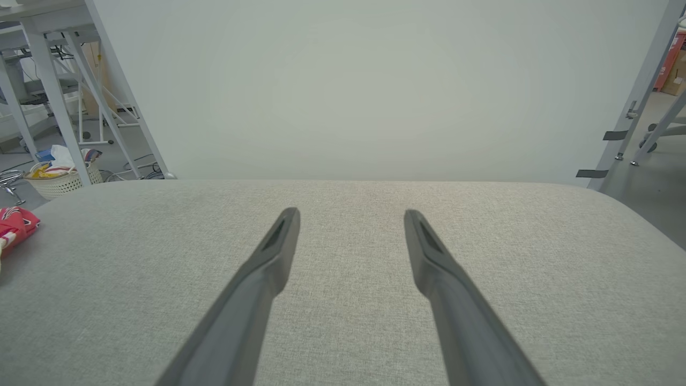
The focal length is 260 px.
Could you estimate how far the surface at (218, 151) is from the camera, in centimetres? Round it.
76
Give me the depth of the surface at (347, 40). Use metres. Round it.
0.54
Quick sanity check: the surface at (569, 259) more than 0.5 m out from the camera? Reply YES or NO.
NO
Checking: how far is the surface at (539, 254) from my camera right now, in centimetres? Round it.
29
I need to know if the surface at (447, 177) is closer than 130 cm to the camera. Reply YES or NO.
YES
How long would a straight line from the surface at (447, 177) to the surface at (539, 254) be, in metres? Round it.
0.39
